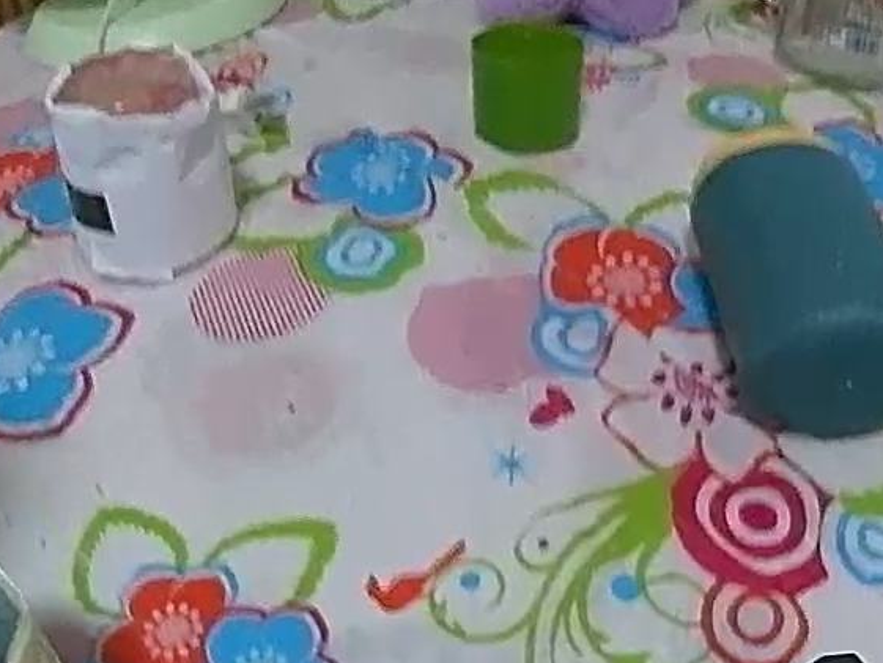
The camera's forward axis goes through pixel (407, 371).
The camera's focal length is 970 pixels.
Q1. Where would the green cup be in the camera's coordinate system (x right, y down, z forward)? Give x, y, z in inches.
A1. (2.1, -5.6, 15.8)

